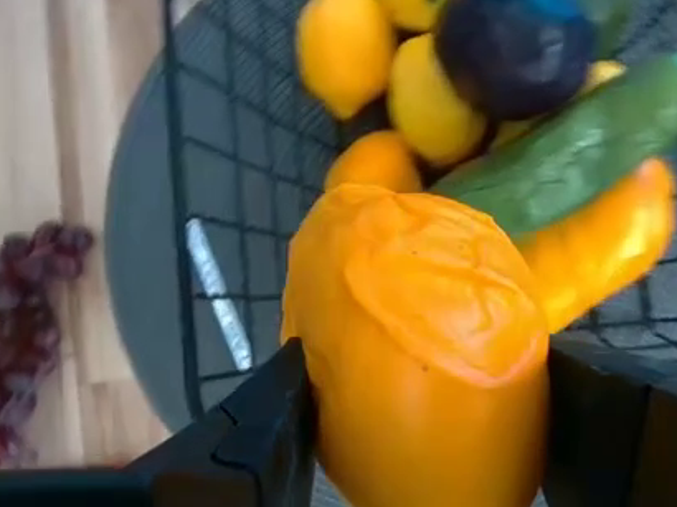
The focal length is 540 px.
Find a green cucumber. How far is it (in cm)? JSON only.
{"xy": [529, 182], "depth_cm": 20.7}
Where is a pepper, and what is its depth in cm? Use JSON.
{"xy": [411, 314], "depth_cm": 8.4}
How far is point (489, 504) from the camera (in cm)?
8.1
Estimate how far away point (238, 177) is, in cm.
32.0
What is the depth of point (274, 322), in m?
0.308
